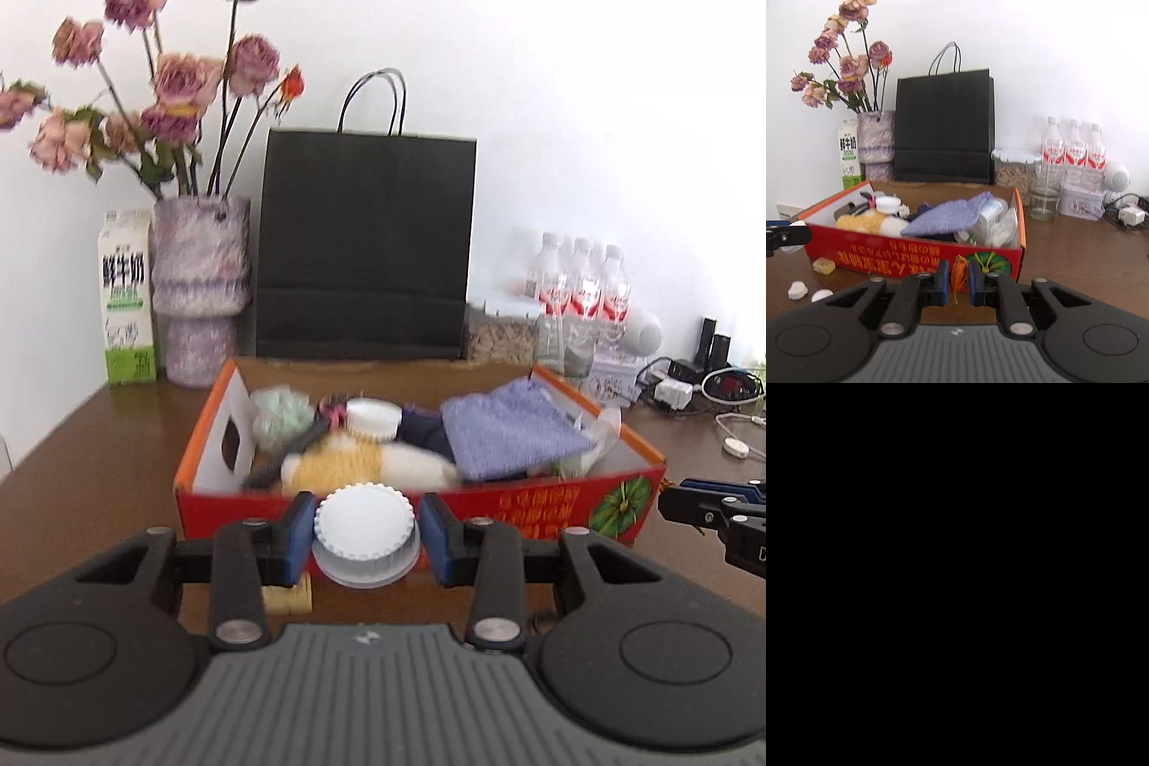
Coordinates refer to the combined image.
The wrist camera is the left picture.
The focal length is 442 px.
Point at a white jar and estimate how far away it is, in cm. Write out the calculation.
Location: (371, 417)
Endpoints: (346, 410), (398, 426)
Apparent span = √((398 - 346)² + (426 - 410)²) = 54 px
True span ≈ 3.9 cm
Distance = focal length · true span / apparent span = 442 · 3.9 / 54 = 31.9 cm
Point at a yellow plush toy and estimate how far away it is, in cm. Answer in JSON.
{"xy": [337, 464], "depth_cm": 27.7}
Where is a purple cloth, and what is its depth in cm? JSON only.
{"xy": [508, 433], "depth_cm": 31.7}
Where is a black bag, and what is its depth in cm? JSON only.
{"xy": [365, 248], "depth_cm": 50.0}
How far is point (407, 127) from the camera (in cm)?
54.3
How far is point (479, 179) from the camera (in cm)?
57.8
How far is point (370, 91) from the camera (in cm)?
51.8
